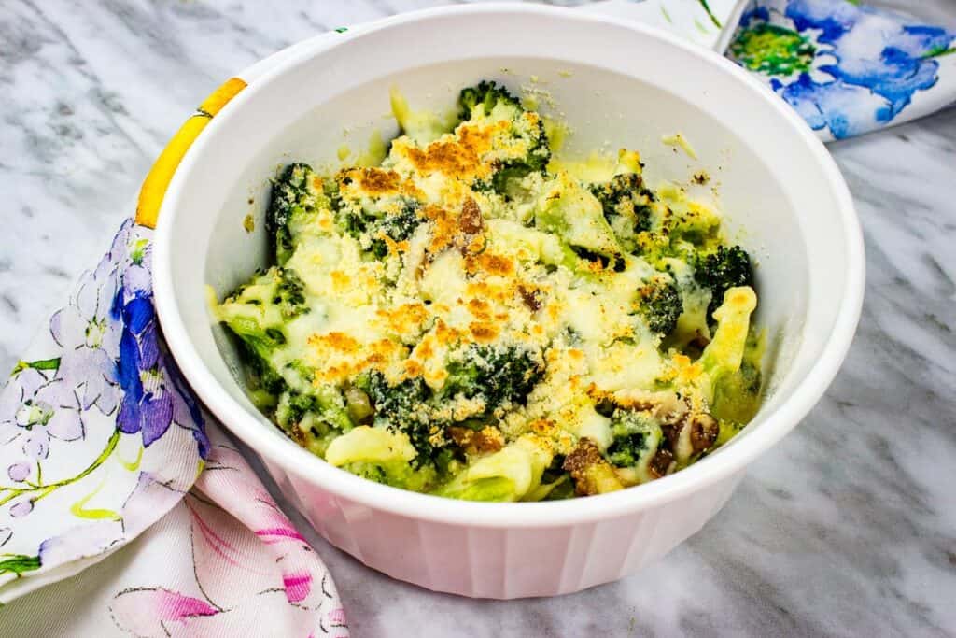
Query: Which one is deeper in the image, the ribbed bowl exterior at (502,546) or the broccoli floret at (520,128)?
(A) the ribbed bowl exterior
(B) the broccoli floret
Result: (B)
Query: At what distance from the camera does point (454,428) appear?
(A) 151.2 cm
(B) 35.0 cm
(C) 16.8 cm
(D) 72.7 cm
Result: (B)
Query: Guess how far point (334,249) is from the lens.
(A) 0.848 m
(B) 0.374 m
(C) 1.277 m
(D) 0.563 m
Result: (B)
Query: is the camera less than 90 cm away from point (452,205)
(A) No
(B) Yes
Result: (B)
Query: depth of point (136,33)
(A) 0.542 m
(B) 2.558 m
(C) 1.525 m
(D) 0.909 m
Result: (A)
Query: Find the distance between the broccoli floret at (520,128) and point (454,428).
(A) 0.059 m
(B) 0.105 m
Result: (B)
